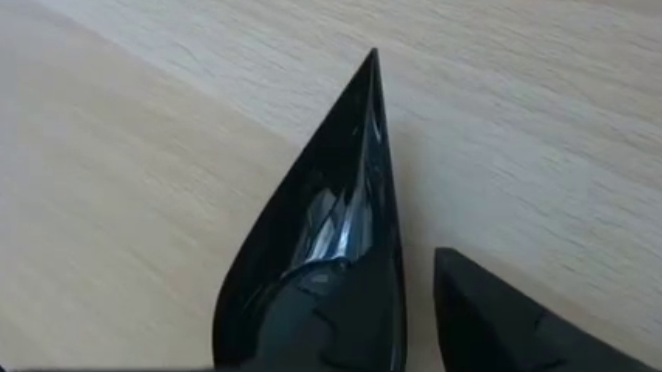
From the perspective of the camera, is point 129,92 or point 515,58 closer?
point 515,58

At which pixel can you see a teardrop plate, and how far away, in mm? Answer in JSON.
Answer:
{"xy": [324, 250], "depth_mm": 111}

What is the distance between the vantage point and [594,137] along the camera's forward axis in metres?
0.116

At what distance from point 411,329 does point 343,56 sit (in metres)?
0.076

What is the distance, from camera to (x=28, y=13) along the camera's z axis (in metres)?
0.188

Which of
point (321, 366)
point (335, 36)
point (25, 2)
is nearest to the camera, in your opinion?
point (321, 366)

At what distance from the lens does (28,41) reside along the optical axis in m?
0.186

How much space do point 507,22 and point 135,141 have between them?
0.384 feet

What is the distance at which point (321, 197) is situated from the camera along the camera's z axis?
0.113 meters

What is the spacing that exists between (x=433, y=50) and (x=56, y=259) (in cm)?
13.4

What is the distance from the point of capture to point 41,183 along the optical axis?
17.3cm

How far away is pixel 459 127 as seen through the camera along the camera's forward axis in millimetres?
127

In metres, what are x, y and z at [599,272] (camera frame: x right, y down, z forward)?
(0.062, 0.020, 0.111)

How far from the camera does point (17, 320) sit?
0.551 ft

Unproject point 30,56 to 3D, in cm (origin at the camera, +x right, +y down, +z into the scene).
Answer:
(-10.7, -4.6, 18.5)

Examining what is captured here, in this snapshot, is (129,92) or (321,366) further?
(129,92)

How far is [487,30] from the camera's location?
0.421ft

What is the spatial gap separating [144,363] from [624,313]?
128 millimetres
